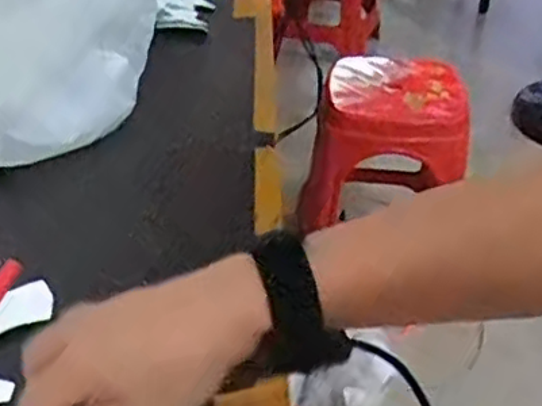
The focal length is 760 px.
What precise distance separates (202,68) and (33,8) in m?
0.225

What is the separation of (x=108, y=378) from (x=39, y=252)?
1.204 feet

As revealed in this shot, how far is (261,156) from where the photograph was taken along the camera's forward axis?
716 millimetres

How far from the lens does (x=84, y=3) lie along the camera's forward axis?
0.697 metres

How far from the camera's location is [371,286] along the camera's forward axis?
1.155 feet

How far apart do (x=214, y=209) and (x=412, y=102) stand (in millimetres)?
956

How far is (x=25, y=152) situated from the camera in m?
0.640

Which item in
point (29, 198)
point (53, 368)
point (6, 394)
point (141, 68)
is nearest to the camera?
point (53, 368)

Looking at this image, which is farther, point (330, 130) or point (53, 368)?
point (330, 130)

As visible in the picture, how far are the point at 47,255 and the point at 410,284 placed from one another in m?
0.423

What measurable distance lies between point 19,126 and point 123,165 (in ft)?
0.359

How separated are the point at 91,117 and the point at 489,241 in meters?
0.450

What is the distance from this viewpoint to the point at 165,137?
727 millimetres

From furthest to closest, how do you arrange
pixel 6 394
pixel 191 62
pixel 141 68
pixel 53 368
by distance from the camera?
pixel 191 62 > pixel 141 68 > pixel 6 394 > pixel 53 368

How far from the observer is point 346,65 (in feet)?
5.752

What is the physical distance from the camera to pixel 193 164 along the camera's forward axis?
2.369 feet

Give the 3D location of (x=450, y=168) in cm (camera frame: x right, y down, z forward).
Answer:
(36.7, -6.9, 160.6)

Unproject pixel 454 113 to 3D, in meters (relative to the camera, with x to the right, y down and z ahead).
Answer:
(0.359, -0.175, 1.541)

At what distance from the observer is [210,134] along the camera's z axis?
0.721 m

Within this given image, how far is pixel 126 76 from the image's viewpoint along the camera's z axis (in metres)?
0.749

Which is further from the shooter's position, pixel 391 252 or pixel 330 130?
pixel 330 130

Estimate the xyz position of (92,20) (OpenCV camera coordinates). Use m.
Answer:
(-0.164, -0.166, 0.702)

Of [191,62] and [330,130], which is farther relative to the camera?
[330,130]
